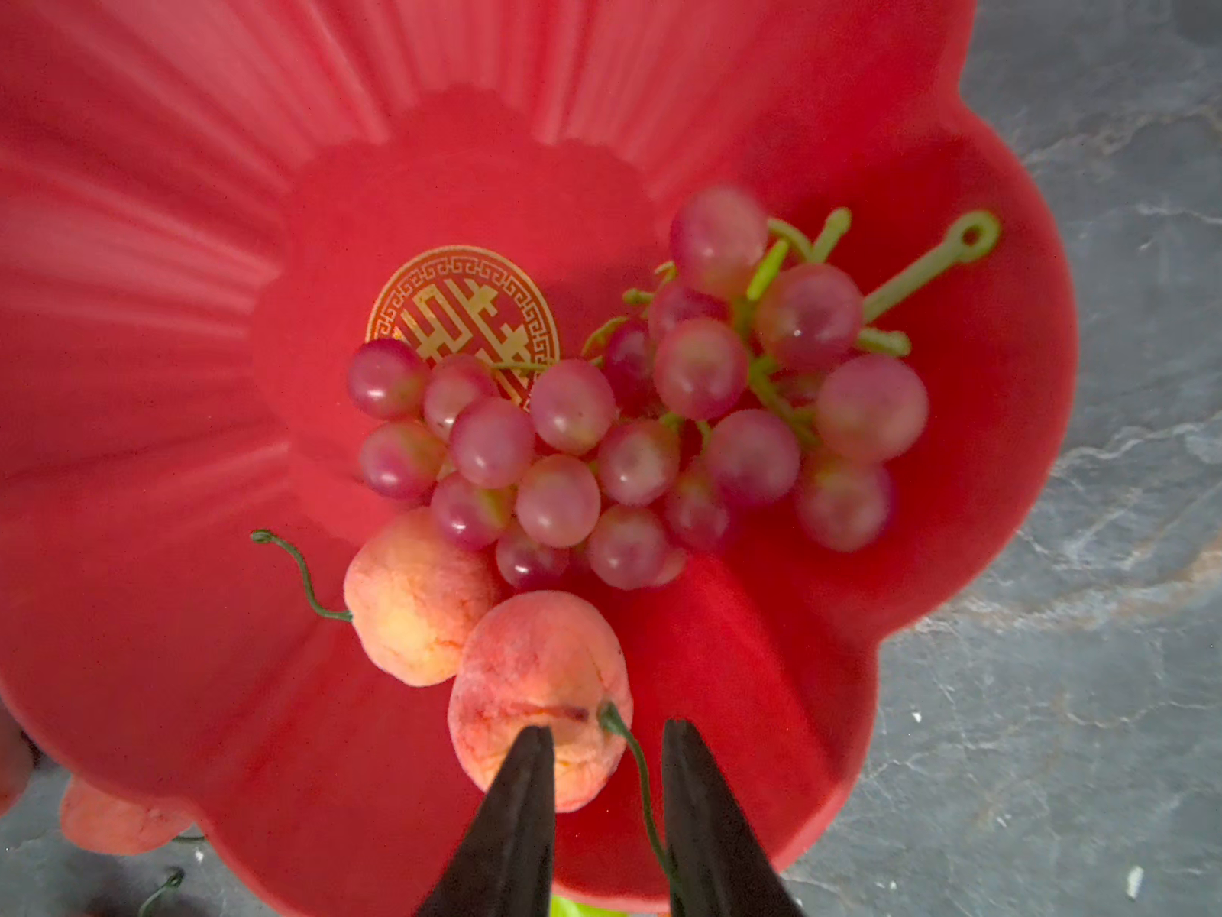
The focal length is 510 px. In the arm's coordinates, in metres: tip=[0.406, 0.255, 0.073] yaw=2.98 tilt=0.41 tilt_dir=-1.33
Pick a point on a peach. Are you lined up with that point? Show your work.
Peach: pixel (541, 666)
Going straight down, the gripper lands at: (604, 727)
Offset right in the image ≈ -0.013 m
Offset up in the image ≈ 0.010 m
Image right, in the arm's axes = (cos(yaw), sin(yaw)) = (cos(2.98), sin(2.98)) = (-0.987, 0.161)
Image up, in the arm's axes = (-sin(yaw), cos(yaw)) = (-0.161, -0.987)
Move = offset right × image right + offset up × image up = -0.013 × (-0.987, 0.161) + 0.010 × (-0.161, -0.987) = (0.011, -0.012) m
Target = tip + move = (0.406, 0.255) + (0.011, -0.012) = (0.417, 0.243) m
Distance to move = √(0.011² + (-0.012)²) = 0.016 m
Lined up (within 0.02 m)? 0.016 < 0.02, so yes
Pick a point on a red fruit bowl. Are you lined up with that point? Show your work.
Red fruit bowl: pixel (190, 189)
Going straight down, the gripper lands at: (604, 727)
Offset right in the image ≈ -0.121 m
Offset up in the image ≈ 0.114 m
Image right, in the arm's axes = (cos(yaw), sin(yaw)) = (cos(2.98), sin(2.98)) = (-0.987, 0.161)
Image up, in the arm's axes = (-sin(yaw), cos(yaw)) = (-0.161, -0.987)
Move = offset right × image right + offset up × image up = -0.121 × (-0.987, 0.161) + 0.114 × (-0.161, -0.987) = (0.101, -0.132) m
Target = tip + move = (0.406, 0.255) + (0.101, -0.132) = (0.507, 0.123) m
Distance to move = √(0.101² + (-0.132)²) = 0.166 m
Lined up (within 0.02 m)? 0.166 ≥ 0.02, so no
